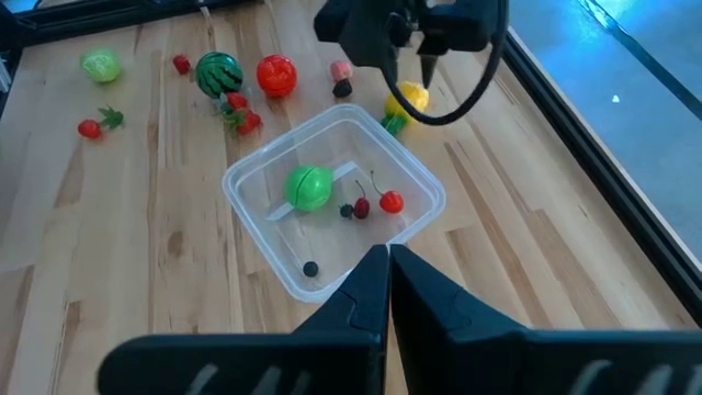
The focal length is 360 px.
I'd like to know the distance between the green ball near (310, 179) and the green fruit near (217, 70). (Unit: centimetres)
21

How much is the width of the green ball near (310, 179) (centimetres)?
5

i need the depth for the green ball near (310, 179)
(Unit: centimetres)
38

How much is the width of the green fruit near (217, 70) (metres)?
0.06

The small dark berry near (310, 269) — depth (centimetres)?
36

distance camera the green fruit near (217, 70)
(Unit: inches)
18

